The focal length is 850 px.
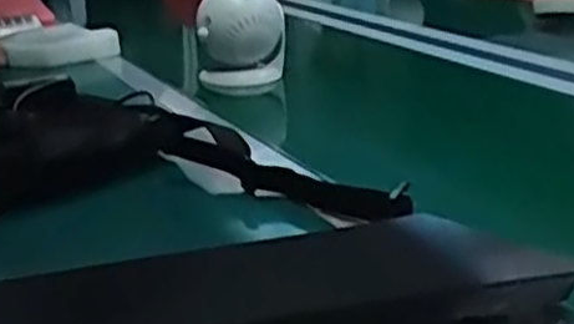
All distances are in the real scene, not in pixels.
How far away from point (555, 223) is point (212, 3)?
139.3 centimetres

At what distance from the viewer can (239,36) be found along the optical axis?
3.561 feet

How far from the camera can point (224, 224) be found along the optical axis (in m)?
0.787

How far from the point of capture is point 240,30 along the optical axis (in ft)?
3.556

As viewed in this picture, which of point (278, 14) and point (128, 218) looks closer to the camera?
point (128, 218)

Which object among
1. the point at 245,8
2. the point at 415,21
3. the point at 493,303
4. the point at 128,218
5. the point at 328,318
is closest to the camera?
the point at 328,318

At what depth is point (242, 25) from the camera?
1083 millimetres

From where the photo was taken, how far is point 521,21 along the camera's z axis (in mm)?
1914

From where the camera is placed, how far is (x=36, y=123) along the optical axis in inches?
30.67

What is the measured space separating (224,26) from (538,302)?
0.662 meters

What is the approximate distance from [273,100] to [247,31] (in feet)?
0.375

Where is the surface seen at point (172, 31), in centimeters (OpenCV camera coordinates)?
(-30.2, -34.3, 223.6)

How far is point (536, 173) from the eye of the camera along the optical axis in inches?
87.20

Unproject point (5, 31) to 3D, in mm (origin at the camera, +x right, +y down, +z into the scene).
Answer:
(-488, -226, 1462)

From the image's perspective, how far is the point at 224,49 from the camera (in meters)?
1.128

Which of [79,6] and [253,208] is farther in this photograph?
[79,6]

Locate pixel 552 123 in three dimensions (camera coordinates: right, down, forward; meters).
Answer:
(0.656, -0.094, 2.117)

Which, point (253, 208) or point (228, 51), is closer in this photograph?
point (253, 208)

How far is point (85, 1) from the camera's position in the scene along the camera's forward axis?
2.204 m

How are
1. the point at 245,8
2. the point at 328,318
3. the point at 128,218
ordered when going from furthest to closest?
the point at 245,8, the point at 128,218, the point at 328,318

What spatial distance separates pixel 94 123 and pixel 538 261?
479mm

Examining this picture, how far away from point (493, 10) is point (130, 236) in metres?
1.364

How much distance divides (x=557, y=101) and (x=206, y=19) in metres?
1.229
